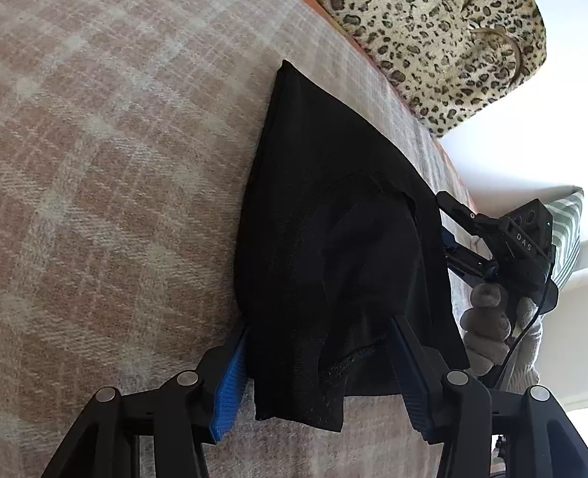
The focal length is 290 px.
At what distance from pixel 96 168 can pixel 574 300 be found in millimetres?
1845

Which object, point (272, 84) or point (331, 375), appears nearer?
point (331, 375)

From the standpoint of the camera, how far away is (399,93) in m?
0.444

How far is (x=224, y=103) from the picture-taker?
0.152m

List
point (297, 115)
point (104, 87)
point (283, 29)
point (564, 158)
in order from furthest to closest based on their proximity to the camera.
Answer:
point (564, 158)
point (283, 29)
point (297, 115)
point (104, 87)

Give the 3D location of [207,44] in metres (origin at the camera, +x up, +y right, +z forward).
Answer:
(0.126, -0.060, 0.155)

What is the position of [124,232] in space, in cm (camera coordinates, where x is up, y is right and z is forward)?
(0.3, -6.5, 9.9)

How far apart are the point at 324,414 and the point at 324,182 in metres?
0.119

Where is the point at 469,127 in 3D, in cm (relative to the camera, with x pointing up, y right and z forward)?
(27.9, 42.2, 59.2)

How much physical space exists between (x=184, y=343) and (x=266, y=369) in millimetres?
34

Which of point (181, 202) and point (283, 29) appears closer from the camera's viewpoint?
point (181, 202)

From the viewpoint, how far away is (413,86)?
1.420ft

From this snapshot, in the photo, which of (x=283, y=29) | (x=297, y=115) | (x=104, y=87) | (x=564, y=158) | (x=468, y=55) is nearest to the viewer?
(x=104, y=87)

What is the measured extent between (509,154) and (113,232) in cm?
86.6

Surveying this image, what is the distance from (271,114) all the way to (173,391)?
0.516 ft

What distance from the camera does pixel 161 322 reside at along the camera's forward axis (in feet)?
0.325

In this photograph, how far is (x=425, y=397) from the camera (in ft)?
0.223

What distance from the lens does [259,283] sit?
12.2 centimetres

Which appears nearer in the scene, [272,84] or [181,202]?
[181,202]

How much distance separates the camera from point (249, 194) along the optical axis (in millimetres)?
143

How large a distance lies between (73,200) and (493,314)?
11.84 inches

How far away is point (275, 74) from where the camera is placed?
0.195 meters

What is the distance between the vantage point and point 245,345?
10.6 centimetres
